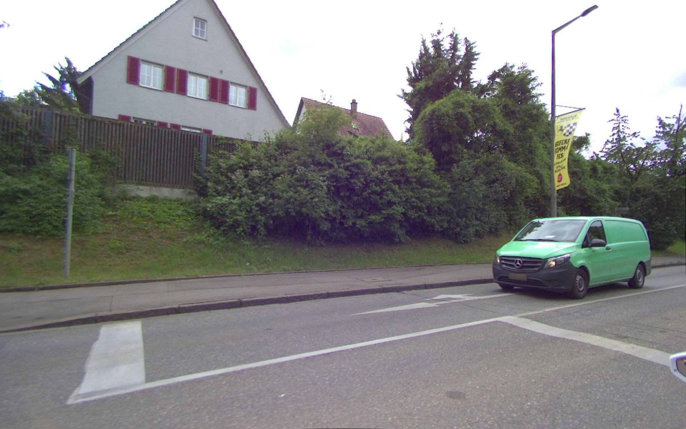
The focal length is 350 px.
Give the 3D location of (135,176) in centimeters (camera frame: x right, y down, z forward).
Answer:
(-694, -128, 1163)

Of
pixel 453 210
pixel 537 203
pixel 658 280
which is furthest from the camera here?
pixel 537 203

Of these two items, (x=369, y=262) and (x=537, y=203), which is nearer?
(x=369, y=262)

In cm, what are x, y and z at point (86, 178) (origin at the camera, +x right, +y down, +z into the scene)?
(-746, -105, 1013)

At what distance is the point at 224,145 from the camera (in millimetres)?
13047

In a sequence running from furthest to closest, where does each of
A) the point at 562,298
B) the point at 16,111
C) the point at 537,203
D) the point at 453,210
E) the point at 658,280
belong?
the point at 537,203 → the point at 453,210 → the point at 658,280 → the point at 16,111 → the point at 562,298

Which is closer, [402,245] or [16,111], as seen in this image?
[16,111]

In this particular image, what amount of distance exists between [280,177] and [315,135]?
6.09 ft

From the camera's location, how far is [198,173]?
1246 centimetres

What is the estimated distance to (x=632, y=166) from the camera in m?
28.8

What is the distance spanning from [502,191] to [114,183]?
16.2 m

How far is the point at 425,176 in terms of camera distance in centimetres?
1413

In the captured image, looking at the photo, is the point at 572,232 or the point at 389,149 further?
the point at 389,149

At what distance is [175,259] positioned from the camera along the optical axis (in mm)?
9191

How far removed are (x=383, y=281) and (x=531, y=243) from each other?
384 cm

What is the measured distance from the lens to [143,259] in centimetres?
881

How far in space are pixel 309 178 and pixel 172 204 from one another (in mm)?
4611

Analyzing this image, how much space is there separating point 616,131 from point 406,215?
81.3 feet

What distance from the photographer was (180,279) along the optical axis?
8.18 m

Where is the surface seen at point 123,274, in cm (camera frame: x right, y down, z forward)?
(-505, 124, 798)

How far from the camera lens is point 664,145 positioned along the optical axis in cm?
2549

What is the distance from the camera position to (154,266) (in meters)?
8.62

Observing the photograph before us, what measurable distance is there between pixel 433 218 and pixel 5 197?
13.5 metres
